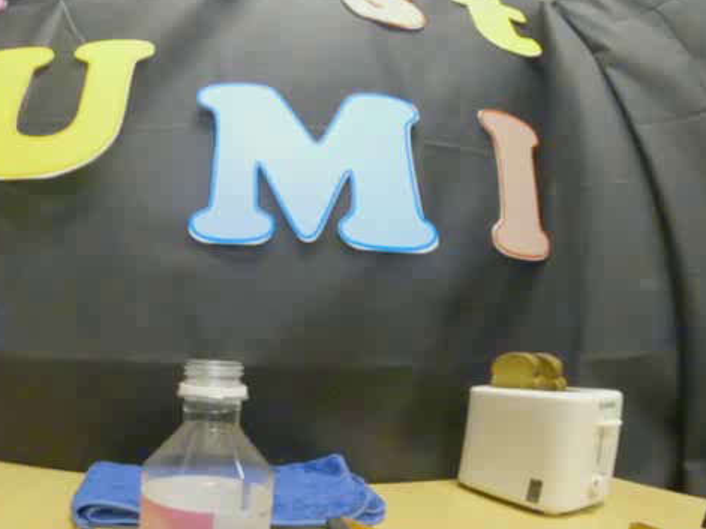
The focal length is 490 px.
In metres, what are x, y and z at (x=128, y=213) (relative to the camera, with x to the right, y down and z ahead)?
(-0.312, -0.089, 0.621)

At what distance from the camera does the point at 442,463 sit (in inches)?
28.07

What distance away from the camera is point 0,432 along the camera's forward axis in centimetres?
49.5

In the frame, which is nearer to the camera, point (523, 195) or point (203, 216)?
point (203, 216)

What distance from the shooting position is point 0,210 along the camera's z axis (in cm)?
55.9

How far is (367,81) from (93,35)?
19.44 inches

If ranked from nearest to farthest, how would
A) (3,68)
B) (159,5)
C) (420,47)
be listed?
1. (3,68)
2. (159,5)
3. (420,47)

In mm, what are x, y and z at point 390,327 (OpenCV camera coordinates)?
(59, 105, 717)

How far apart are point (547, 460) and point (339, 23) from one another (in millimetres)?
881

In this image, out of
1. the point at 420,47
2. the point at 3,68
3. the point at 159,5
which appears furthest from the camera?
the point at 420,47

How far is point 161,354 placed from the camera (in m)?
0.596

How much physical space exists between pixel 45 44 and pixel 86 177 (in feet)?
1.139

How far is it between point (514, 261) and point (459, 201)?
15.3 centimetres

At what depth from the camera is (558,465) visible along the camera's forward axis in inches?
20.26

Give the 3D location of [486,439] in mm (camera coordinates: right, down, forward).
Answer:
(213, 276, 649)

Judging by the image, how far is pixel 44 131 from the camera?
61.2 centimetres

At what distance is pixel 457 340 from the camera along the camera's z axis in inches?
29.73

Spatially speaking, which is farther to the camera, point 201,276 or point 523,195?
point 523,195

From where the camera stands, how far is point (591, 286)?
0.896 metres

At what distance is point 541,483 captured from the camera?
52.0 centimetres

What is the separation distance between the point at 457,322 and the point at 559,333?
0.794ft

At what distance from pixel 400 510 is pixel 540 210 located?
646 millimetres

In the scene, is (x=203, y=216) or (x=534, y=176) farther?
(x=534, y=176)
